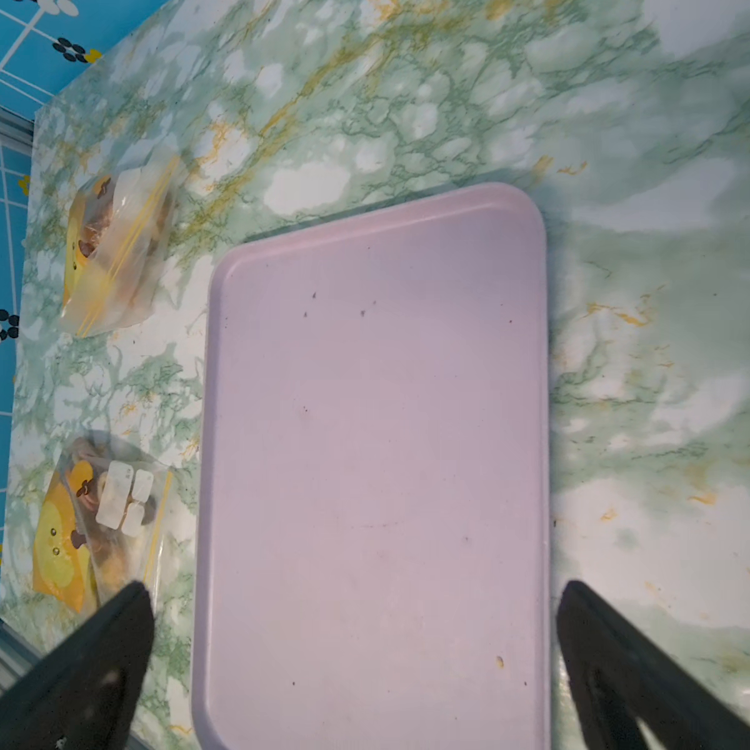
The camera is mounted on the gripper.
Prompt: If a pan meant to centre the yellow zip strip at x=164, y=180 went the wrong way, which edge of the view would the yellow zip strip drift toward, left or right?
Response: Left

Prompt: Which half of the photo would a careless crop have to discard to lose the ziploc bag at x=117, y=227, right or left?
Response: Left

